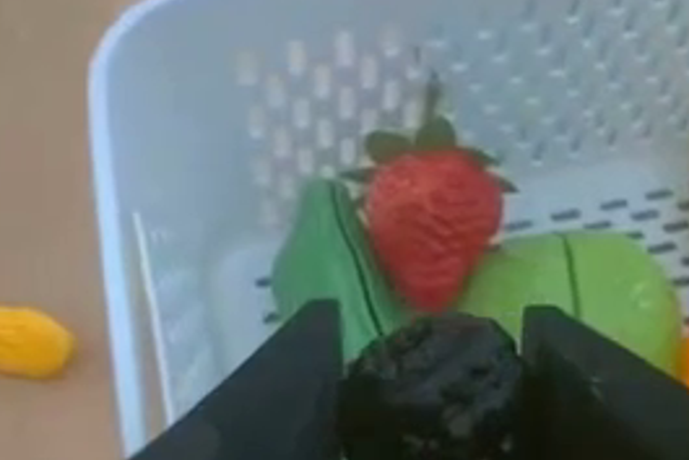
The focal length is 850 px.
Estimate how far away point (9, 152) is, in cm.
25.4
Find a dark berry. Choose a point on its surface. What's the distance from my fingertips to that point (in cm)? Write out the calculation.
Where the fingertips would meet: pixel (433, 360), depth: about 10.9 cm
Dark berry: pixel (438, 424), depth: about 8.9 cm
Ahead = object depth - fingertip depth = 8.9 - 10.9 = -2.0 cm
Right of the fingertips: about -0.1 cm
Down from the fingertips: about 0.3 cm
Total distance = sqrt(ahead^2 + right^2 + down^2) = sqrt((-2.0)^2 + (-0.1)^2 + 0.3^2) = 2.0 cm
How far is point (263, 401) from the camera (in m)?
0.077
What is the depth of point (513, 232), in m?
0.235
